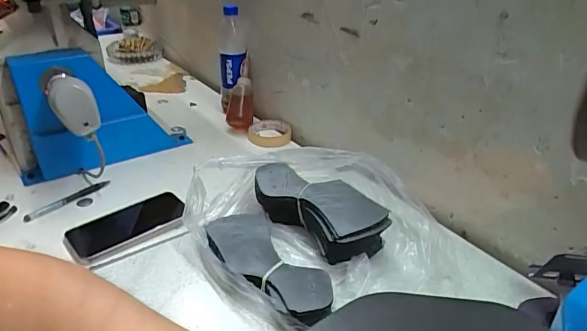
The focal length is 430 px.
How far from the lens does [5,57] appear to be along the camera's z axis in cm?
66.8

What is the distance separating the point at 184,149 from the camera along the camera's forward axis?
86.0cm

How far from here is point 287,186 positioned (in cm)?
61.3

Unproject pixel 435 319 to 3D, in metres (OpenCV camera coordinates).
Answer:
(0.088, 0.095, 0.267)

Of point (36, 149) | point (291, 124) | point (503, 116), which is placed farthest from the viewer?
point (291, 124)

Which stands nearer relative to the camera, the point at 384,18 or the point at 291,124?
the point at 384,18

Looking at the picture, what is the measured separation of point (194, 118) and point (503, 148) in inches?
26.85

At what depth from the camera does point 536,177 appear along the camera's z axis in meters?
0.52

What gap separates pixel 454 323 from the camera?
10.43 inches

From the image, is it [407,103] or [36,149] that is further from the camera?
[36,149]

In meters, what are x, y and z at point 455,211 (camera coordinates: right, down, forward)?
(0.233, 0.066, 0.627)

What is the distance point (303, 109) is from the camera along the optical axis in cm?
88.9

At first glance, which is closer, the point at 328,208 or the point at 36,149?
the point at 328,208

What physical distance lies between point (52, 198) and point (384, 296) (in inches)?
23.74

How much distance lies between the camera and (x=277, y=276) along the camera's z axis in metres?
0.50

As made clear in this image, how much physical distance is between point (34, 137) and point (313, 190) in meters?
0.48

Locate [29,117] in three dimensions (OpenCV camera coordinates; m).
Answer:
(-0.425, -0.077, 0.700)

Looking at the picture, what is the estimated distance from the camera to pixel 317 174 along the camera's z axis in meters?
0.68

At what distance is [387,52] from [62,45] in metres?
0.55

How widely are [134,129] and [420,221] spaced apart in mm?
531

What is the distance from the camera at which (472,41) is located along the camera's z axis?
0.56 meters

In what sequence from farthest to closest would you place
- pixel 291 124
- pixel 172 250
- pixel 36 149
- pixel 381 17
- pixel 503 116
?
1. pixel 291 124
2. pixel 36 149
3. pixel 381 17
4. pixel 172 250
5. pixel 503 116

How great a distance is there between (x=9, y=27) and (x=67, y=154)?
250 millimetres
